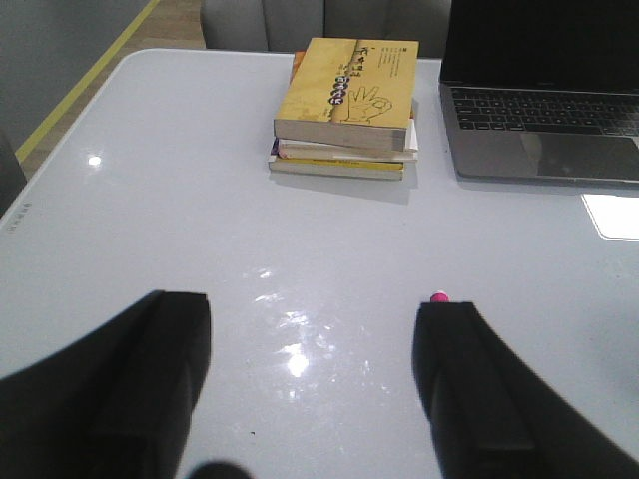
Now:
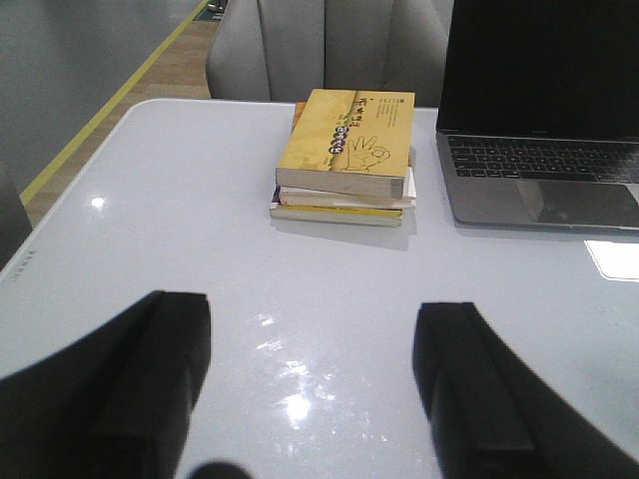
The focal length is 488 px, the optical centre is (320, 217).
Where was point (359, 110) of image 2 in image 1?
[361, 59]
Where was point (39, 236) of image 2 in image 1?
[33, 188]
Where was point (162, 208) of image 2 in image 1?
[158, 161]
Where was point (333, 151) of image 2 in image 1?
[334, 102]
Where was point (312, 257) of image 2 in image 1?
[311, 211]
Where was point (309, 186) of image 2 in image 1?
[308, 138]
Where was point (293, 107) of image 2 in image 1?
[291, 57]
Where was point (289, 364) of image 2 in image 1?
[289, 315]
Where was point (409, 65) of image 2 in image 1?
[412, 14]
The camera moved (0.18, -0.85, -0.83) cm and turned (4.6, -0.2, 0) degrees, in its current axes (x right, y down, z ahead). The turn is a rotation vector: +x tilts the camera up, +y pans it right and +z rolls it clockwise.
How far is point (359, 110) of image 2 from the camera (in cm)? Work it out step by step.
In image 1: (361, 59)
Lens distortion: small
Corrected for the turn = (361, 59) rotated by (-4.6, 0.2, 0) degrees = (362, 101)
Parallax in y = 101 − 110 = -9 px, too small to triangulate
Estimated depth ≈ 65.1 cm
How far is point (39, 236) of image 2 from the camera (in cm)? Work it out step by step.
In image 1: (33, 188)
Lens distortion: small
Corrected for the turn = (33, 188) rotated by (-4.6, 0.2, 0) degrees = (36, 227)
Parallax in y = 227 − 236 = -9 px, too small to triangulate
Estimated depth ≈ 54.6 cm
